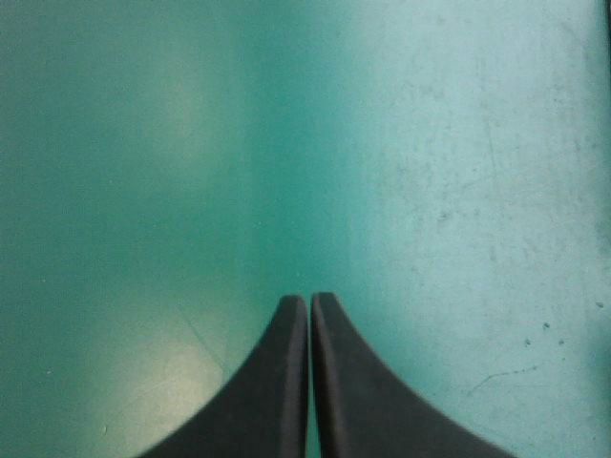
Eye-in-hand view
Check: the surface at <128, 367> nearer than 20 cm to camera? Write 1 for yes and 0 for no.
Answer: 0
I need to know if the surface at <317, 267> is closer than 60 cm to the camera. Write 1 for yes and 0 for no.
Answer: 1
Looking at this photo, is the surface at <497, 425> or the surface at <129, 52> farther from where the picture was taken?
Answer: the surface at <129, 52>
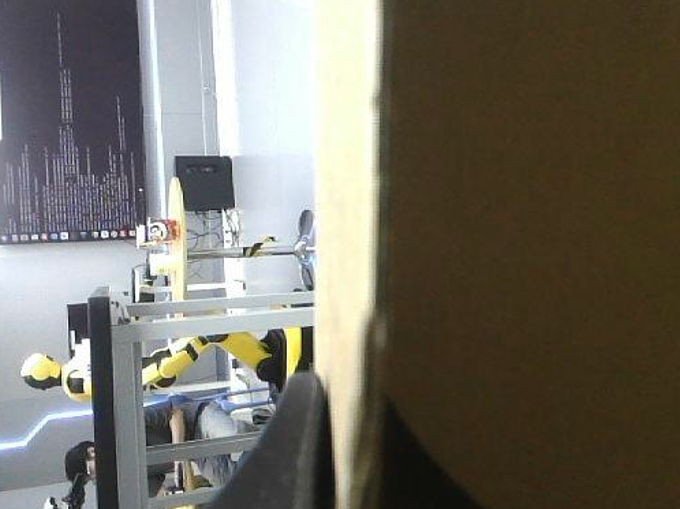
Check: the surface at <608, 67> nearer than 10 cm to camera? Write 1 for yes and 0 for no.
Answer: 1
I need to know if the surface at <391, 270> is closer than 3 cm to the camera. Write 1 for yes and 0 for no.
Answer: 0
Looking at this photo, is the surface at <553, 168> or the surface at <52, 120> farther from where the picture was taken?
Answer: the surface at <52, 120>
